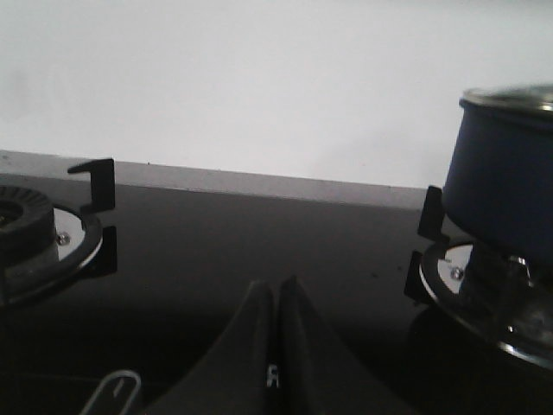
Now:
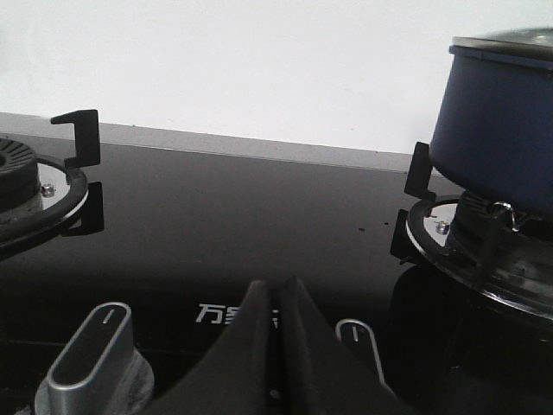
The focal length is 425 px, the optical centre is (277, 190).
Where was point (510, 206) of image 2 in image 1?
[524, 261]
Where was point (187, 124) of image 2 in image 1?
[201, 162]
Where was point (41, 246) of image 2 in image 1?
[55, 298]
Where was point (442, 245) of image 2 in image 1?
[456, 293]
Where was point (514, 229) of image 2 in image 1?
[530, 283]
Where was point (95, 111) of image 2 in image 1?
[111, 161]
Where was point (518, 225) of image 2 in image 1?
[534, 279]
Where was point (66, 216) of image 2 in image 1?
[80, 265]
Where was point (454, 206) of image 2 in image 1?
[469, 249]
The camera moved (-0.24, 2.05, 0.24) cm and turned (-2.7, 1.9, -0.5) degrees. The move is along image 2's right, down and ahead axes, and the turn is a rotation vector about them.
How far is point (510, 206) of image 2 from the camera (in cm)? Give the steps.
Match in image 1: (524, 261)
Lens distortion: small
With the camera's turn undone = (524, 261) rotated by (2.7, -1.9, 0.5) degrees = (503, 241)
Shift in y = 241 − 206 = 35 px
Pixels from centre = 241 − 190 = 51 px
Depth = (focal length × move down − pixels from centre × move ahead) / shift = (425 × 2.05 − 51 × 0.24) / 35 = (871.25 − 12.24) / 35 = 859.01 / 35 = 24.5 cm
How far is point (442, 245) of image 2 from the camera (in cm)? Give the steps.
Match in image 1: (456, 293)
Lens distortion: small
With the camera's turn undone = (456, 293) rotated by (2.7, -1.9, 0.5) degrees = (437, 272)
Shift in y = 272 − 245 = 27 px
Pixels from centre = 272 − 190 = 82 px
Depth = (focal length × move down − pixels from centre × move ahead) / shift = (425 × 2.05 − 82 × 0.24) / 27 = (871.25 − 19.68) / 27 = 851.57 / 27 = 31.5 cm
